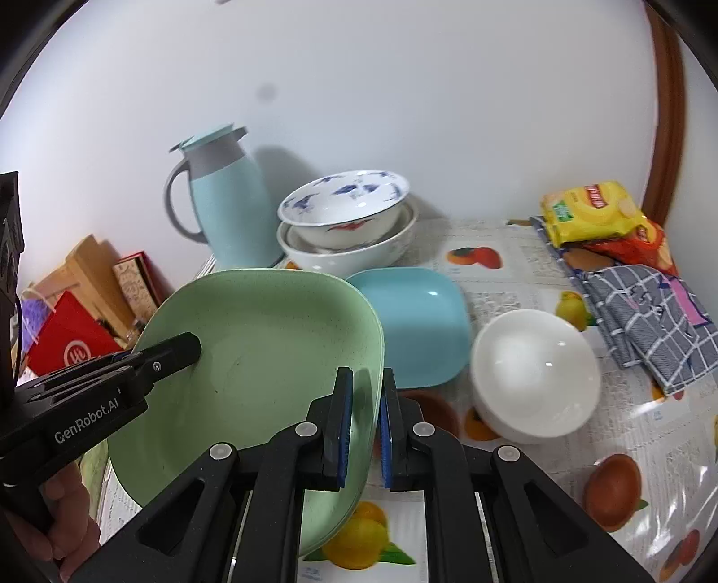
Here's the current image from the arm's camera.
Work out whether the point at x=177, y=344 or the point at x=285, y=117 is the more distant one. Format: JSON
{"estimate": "point at x=285, y=117"}
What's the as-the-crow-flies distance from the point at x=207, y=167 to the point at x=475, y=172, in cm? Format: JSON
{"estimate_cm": 41.6}
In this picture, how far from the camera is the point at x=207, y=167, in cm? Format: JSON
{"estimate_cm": 29.5}
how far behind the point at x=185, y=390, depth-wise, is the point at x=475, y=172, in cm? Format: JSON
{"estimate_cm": 27.4}
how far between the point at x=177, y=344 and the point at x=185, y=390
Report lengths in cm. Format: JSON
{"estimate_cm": 2.9}
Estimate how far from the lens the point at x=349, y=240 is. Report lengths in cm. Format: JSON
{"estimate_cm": 32.1}
